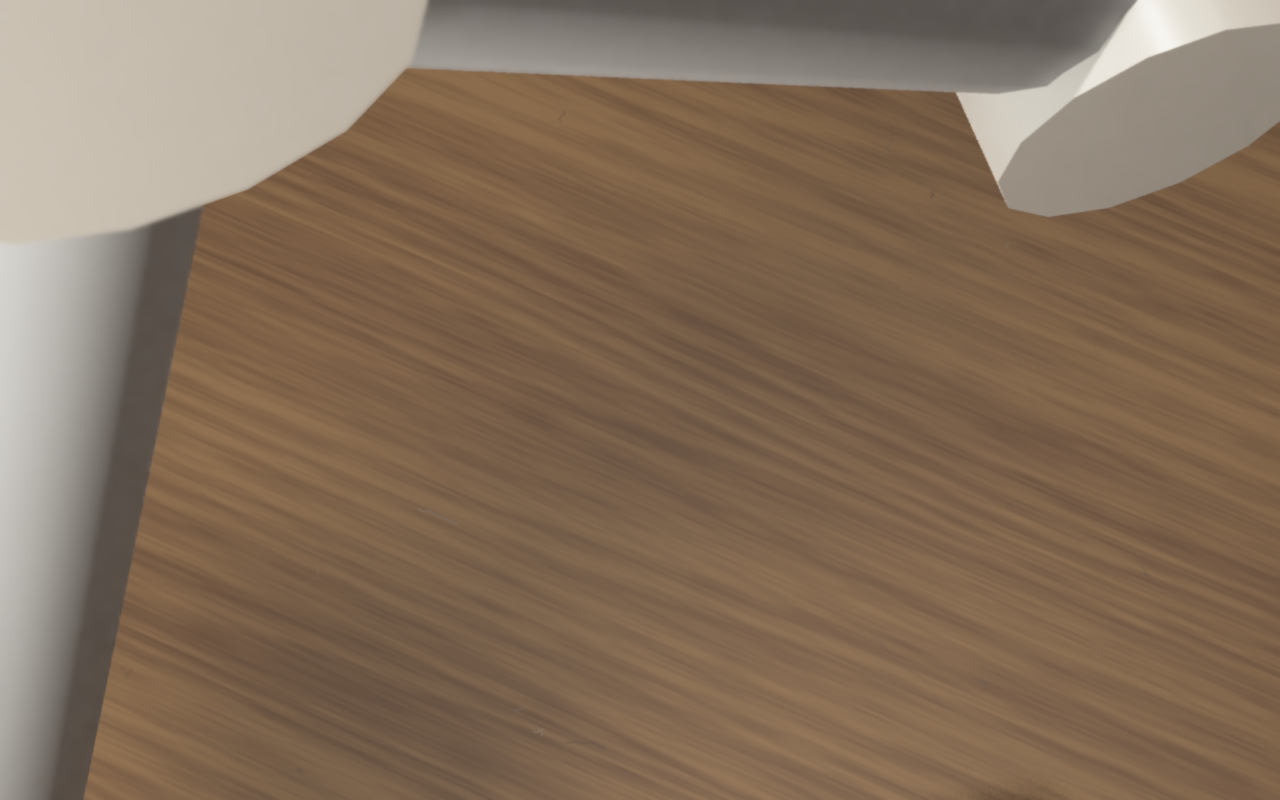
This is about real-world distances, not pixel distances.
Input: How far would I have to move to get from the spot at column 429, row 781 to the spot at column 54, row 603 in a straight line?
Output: 41.6 cm
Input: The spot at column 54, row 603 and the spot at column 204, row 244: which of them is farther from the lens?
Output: the spot at column 204, row 244
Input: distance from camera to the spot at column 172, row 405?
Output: 90.2 cm
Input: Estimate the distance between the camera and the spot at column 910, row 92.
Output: 93.2 cm
